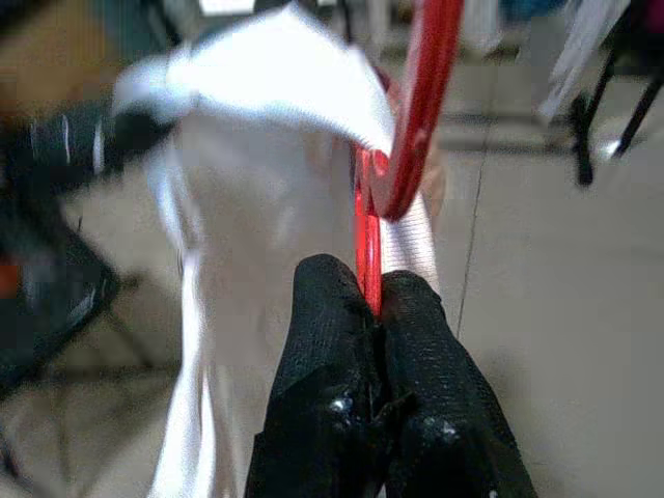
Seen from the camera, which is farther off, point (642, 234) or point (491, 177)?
Point (491, 177).
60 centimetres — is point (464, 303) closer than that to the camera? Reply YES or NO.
NO.
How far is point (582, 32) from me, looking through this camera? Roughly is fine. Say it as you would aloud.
Eighty-seven centimetres.
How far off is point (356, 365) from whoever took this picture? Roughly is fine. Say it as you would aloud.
Six centimetres.
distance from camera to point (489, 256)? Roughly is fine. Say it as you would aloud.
Ninety-three centimetres.
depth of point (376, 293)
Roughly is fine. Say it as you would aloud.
Eight centimetres.
